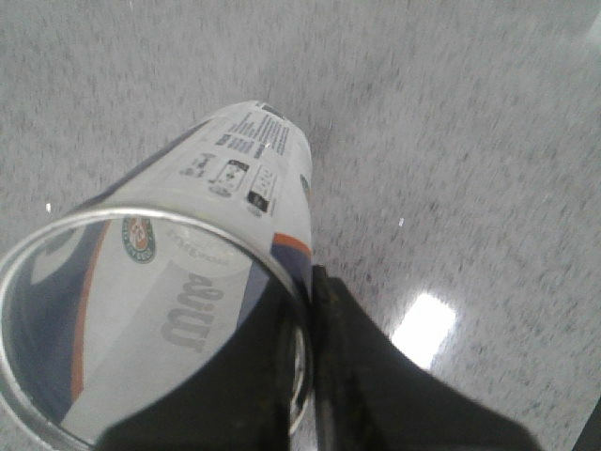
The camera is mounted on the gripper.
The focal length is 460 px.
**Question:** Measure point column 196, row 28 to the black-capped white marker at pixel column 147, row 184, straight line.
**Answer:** I can't tell, because I don't see any black-capped white marker.

**Question:** Locate the can and estimate the distance from the camera (millimeters).
**Answer:** column 187, row 272, 179 mm

**Question:** Can you tell how far point column 303, row 203 is from the camera?
**Answer:** 156 mm.

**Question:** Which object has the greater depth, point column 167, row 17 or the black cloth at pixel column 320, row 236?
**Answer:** No black cloth in view, so I can't say.

